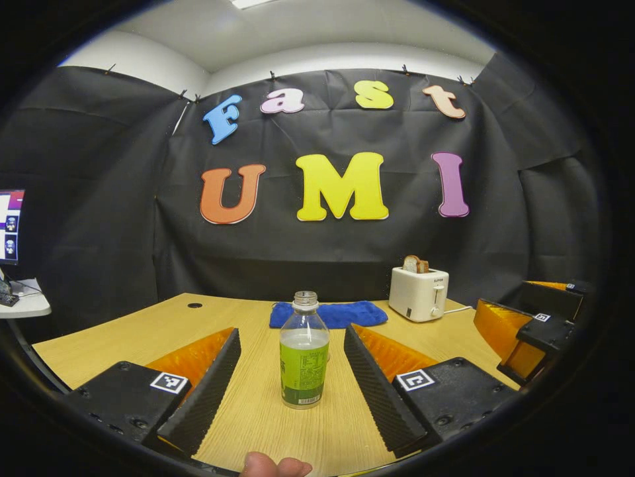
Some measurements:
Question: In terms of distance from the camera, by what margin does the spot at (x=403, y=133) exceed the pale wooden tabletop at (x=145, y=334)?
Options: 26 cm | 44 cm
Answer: 44 cm

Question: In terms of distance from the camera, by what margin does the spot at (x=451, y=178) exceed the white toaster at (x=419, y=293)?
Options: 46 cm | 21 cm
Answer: 21 cm

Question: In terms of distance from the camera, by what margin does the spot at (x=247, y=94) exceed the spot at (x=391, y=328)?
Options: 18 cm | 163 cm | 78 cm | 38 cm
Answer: 38 cm

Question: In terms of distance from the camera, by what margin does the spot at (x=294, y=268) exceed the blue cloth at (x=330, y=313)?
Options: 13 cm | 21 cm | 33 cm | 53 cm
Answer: 21 cm

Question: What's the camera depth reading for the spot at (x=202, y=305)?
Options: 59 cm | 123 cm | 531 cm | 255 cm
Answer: 59 cm

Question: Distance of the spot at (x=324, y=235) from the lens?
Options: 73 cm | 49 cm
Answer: 73 cm

